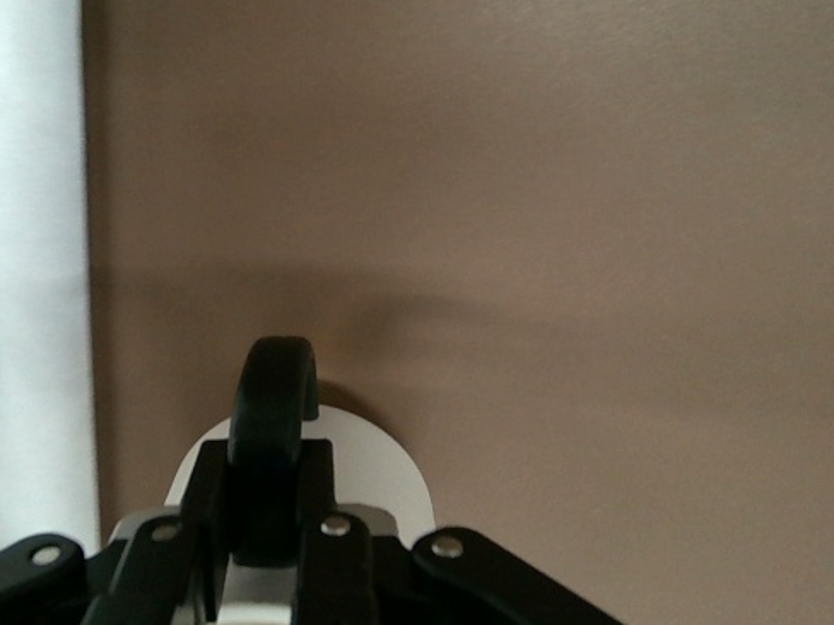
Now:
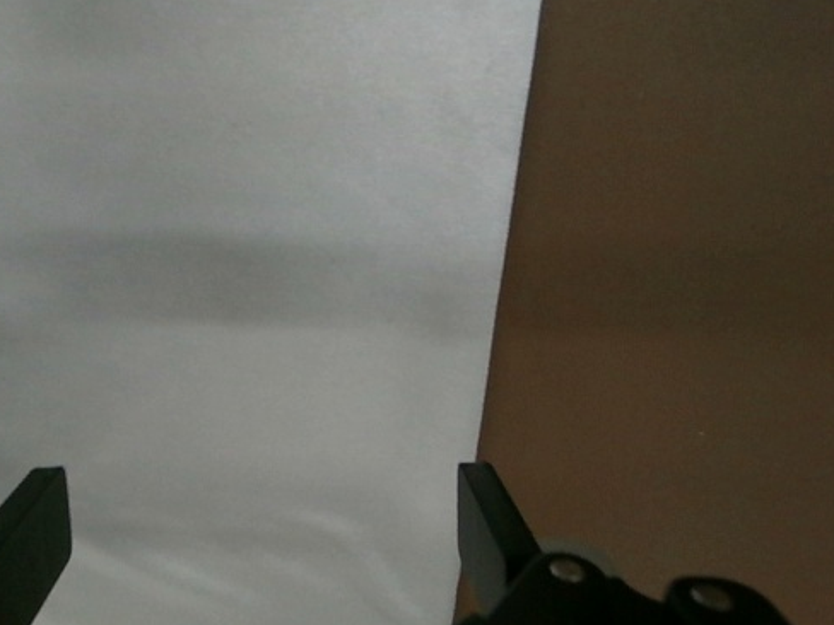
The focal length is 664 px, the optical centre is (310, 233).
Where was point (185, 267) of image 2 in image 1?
out of view
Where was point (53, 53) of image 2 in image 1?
out of view
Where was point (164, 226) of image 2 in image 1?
out of view
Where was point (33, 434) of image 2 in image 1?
out of view
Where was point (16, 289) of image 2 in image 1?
out of view
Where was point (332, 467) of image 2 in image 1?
out of view
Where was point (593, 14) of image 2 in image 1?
out of view
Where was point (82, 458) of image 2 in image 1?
out of view
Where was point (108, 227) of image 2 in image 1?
out of view
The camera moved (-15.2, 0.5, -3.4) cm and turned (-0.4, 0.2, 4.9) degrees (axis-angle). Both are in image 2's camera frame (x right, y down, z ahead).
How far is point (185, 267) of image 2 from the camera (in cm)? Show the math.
In image 1: out of view, so can't triangulate
Depth ~ 25.9 cm
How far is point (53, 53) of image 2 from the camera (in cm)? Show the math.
In image 1: out of view, so can't triangulate
Depth ~ 23.3 cm
